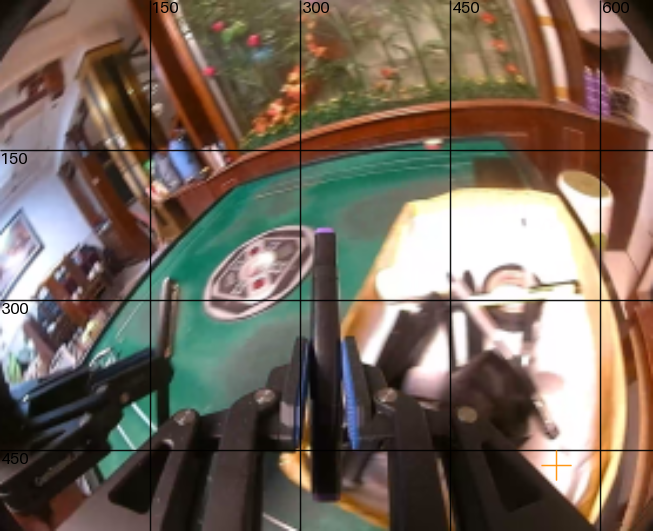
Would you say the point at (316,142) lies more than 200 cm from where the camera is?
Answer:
No.
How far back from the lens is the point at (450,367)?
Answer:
From the viewpoint of this photo, the point at (450,367) is 16.2 cm away.
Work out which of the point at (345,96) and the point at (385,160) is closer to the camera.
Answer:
In the comparison between the point at (345,96) and the point at (385,160), the closer to the camera is the point at (385,160).
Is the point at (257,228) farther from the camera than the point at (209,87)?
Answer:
No.
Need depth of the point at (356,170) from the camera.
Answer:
The point at (356,170) is at a depth of 53.1 cm.
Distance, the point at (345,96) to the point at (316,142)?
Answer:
The distance of the point at (345,96) from the point at (316,142) is about 30.1 cm.
